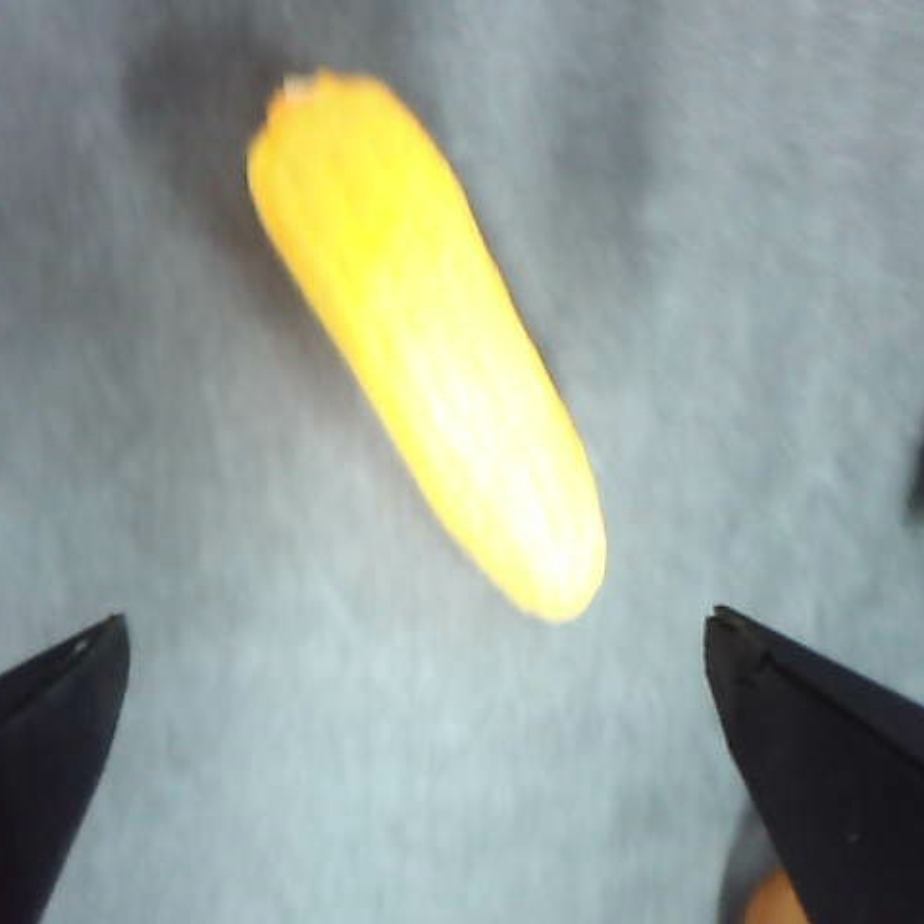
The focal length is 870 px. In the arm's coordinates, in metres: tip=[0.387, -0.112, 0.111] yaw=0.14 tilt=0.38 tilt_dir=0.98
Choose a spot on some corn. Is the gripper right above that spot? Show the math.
Corn: pixel (426, 335)
Spot straight below the gripper: (325, 538)
Offset right in the picture ≈ 0.016 m
Offset up in the picture ≈ 0.049 m
Picture right, in the arm's axes = (cos(yaw), sin(yaw)) = (cos(0.14), sin(0.14)) = (0.990, 0.140)
Picture up, in the arm's axes = (-sin(yaw), cos(yaw)) = (-0.140, 0.990)
Move = offset right × picture right + offset up × picture up = 0.016 × (0.990, 0.140) + 0.049 × (-0.140, 0.990) = (0.009, 0.051) m
Target = tip + move = (0.387, -0.112) + (0.009, 0.051) = (0.396, -0.061) m
Length of the move = √(0.009² + 0.051²) = 0.052 m
Lined up (within 0.02 m)? 0.052 ≥ 0.02, so no
